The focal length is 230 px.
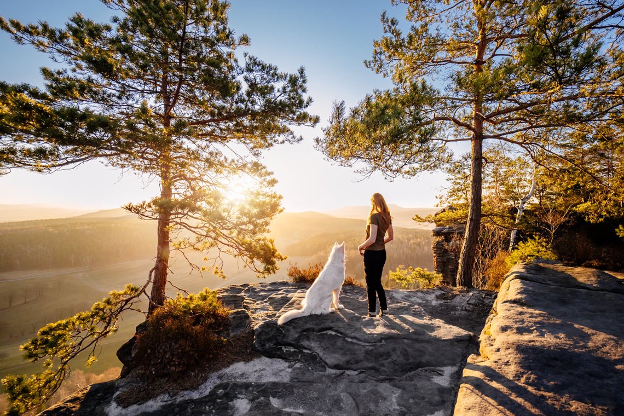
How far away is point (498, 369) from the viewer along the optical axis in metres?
2.79

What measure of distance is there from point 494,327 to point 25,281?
82.4 meters

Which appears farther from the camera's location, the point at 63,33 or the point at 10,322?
the point at 10,322

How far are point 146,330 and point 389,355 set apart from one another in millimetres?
4497

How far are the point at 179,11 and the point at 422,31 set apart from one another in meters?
7.30

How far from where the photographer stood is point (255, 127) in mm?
6945

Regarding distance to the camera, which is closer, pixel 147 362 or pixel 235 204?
pixel 147 362

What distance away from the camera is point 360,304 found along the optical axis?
6.55 metres

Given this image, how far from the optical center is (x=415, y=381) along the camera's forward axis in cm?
336

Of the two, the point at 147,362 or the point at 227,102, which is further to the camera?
the point at 227,102

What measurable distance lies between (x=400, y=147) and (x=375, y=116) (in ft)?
5.23

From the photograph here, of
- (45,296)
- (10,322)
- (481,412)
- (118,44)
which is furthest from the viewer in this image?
(45,296)

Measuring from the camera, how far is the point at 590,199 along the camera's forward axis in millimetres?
8328

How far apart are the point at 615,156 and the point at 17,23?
54.1ft

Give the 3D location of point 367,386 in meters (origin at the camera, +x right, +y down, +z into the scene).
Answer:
(0.81, 2.61, 3.37)

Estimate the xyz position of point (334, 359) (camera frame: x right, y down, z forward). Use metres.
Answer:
(0.37, 2.54, 3.86)

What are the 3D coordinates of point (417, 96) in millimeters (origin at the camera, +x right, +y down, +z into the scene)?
(2638, -2774, 5734)

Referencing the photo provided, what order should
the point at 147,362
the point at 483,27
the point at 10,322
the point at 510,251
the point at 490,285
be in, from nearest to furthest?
1. the point at 147,362
2. the point at 483,27
3. the point at 490,285
4. the point at 510,251
5. the point at 10,322

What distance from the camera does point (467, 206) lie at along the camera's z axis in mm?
10023

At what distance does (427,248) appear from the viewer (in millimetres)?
57562

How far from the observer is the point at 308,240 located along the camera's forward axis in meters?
75.9

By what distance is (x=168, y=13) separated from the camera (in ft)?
17.0

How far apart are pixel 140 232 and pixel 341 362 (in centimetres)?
8822
